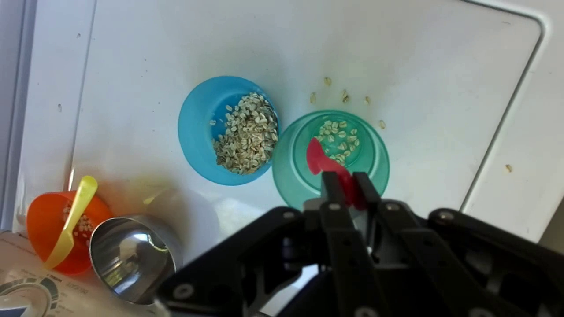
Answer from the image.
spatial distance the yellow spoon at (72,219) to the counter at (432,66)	46.7 cm
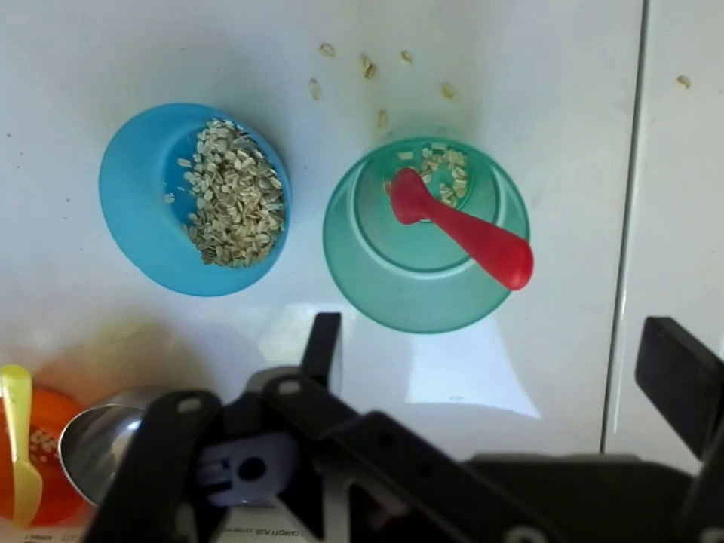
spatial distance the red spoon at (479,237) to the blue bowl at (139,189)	24.0 cm
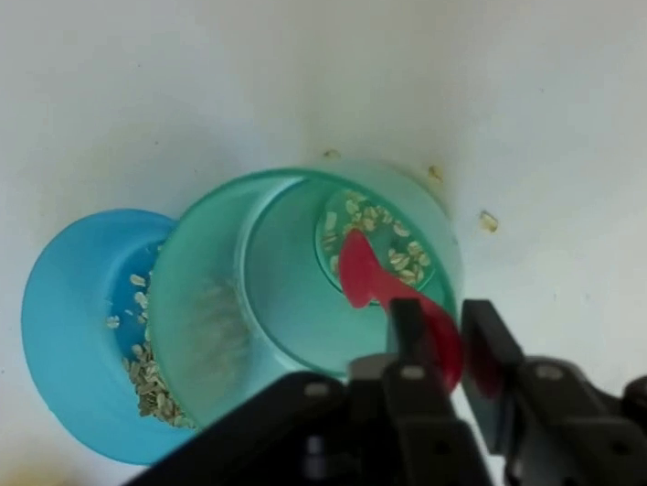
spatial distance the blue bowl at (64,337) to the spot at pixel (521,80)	24.9 cm
